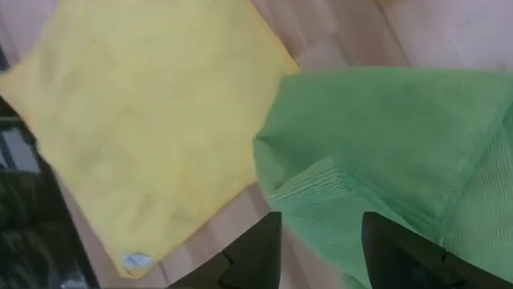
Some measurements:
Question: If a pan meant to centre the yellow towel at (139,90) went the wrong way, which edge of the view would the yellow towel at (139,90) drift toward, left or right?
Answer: Left.

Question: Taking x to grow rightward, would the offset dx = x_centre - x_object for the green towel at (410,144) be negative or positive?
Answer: Negative.

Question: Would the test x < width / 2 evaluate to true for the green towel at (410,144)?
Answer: No.

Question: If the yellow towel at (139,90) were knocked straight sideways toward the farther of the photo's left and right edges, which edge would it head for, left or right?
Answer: Right.

